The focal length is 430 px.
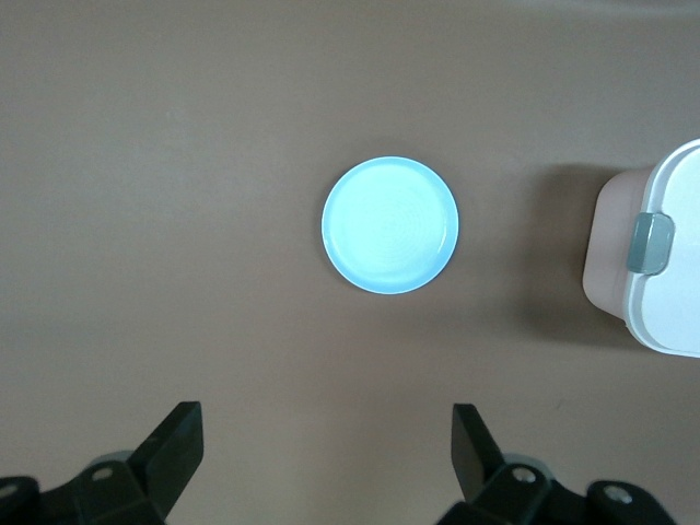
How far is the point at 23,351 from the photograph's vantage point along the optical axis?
60.0cm

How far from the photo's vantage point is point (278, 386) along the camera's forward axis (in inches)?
24.40

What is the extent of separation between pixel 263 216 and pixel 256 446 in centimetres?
34.3

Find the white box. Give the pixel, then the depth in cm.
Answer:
(667,295), 45.8 cm

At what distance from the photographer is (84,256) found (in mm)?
585

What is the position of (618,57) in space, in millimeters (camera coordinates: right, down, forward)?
(361, -286, 573)

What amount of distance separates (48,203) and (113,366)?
0.798 feet

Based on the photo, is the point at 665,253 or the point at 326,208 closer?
the point at 665,253

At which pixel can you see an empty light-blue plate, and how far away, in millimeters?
(391, 225), 590 millimeters

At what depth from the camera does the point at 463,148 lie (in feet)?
1.911

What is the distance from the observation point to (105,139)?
56.6 cm

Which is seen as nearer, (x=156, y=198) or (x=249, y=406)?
(x=156, y=198)

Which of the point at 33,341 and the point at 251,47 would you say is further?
the point at 33,341

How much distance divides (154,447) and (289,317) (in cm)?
49.2

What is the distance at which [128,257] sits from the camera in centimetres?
58.8

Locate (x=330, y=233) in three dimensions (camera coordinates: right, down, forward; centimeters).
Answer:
(-3.1, -4.6, 58.4)

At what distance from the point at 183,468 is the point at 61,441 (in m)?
0.644

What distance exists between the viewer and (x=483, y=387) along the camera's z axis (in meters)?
0.630

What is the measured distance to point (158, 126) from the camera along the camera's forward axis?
0.566m
